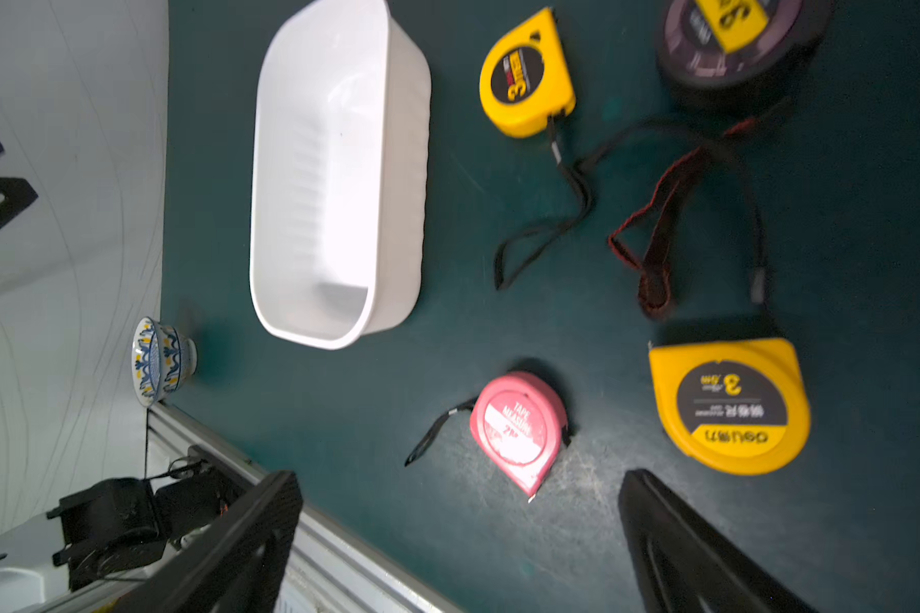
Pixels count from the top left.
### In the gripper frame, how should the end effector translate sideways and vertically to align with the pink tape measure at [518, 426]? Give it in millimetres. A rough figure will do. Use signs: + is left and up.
(-40, -71)

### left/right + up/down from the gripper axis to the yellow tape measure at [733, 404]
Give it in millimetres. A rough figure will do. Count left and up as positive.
(-127, -22)

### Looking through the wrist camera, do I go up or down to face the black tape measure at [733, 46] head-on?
up

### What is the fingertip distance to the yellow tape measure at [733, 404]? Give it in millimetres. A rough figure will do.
141

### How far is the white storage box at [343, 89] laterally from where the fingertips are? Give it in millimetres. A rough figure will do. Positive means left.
112

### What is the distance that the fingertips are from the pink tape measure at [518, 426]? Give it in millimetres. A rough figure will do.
124

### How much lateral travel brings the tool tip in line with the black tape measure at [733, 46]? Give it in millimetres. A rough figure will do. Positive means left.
-122

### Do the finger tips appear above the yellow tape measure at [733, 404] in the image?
no

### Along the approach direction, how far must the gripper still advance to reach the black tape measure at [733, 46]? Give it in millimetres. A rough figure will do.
119

